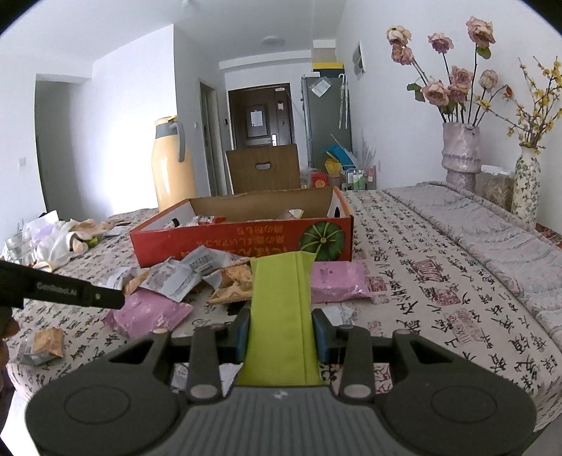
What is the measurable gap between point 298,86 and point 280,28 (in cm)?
151.7

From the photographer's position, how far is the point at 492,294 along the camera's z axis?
23.5 cm

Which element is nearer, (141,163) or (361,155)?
(361,155)

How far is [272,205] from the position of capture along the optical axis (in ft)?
1.79

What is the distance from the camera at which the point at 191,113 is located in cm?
294.5

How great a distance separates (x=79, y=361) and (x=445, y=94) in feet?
2.79

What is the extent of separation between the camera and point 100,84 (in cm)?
229.7

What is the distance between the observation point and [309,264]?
17.7 cm

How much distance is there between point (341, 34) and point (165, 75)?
2198mm

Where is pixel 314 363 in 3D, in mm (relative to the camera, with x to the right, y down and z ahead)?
(14, 47, 105)

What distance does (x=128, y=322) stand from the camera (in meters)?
0.23

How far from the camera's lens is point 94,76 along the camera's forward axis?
2.24m

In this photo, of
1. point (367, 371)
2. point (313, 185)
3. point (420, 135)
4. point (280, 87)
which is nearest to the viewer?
point (367, 371)

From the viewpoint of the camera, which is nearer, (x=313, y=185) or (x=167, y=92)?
(x=313, y=185)

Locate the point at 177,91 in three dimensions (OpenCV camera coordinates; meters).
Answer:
(-1.228, -1.912, 2.479)

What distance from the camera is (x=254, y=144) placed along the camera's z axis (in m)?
4.74

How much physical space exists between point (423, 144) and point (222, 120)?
389.0 centimetres

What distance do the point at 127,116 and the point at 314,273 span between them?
11.249ft

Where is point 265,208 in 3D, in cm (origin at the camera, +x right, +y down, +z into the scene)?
(-3.6, -9.5, 55.3)

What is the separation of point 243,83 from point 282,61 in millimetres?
859

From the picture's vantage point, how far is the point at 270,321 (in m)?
0.13

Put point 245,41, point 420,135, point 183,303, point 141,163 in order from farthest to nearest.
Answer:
point 245,41 → point 141,163 → point 420,135 → point 183,303

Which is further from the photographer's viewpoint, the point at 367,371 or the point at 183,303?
the point at 183,303
